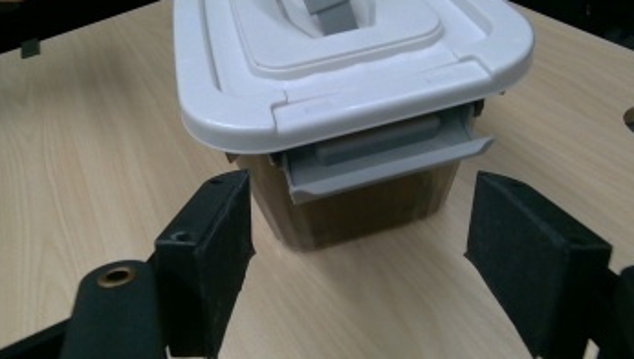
- Which object, the surface at 283,202 or the latch at pixel 387,158, has more distance to the camera? Return JSON.
- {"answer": "surface at 283,202"}
- Estimate the distance from the camera to the surface at 94,261. (in cm) Return JSON.
- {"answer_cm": 28.3}
- I'm trying to figure out how much farther back the surface at 570,198 is than the surface at 328,178. Any idea? (in cm) Return JSON.
- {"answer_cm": 10.9}
- If you stretched a string from the latch at pixel 387,158 straight to the surface at 328,178, how long would it be? (in cm) Return JSON.
- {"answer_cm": 2.8}
- Compute the depth of the surface at 226,85 in camera coordinates. (in cm) Return JSON.
- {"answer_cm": 18.3}
- What distance separates the surface at 510,127 from the camera? (in cm) Return JSON.
- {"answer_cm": 32.7}
- Determine whether the surface at 484,239 is positioned at a distance of less than 20 cm from the camera. Return JSON.
- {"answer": true}
- The surface at 484,239 to the surface at 510,127, how far? (in cm) Return JSON.
- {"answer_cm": 26.8}
